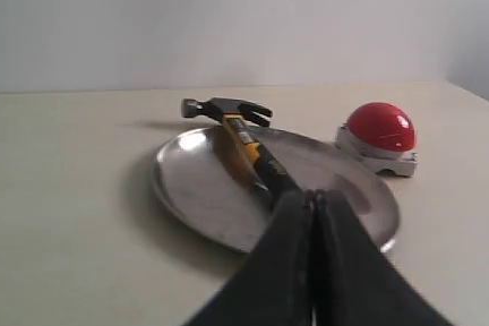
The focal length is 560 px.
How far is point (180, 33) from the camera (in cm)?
73.5
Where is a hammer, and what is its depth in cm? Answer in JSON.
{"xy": [231, 112], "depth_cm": 59.0}
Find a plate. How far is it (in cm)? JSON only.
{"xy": [206, 183], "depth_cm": 52.8}
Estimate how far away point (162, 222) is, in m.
0.49
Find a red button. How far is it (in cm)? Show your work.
Position in the image: (377, 123)
Edge pixels: (355, 111), (414, 141)
Size in pixels = sqrt((414 - 355)^2 + (141 - 111)^2) = 66 px
Real size: about 8.2 cm
Distance from the camera = focal length * real size / size in pixels = 560 * 8.2 / 66 = 69.6 cm
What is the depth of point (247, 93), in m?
0.81
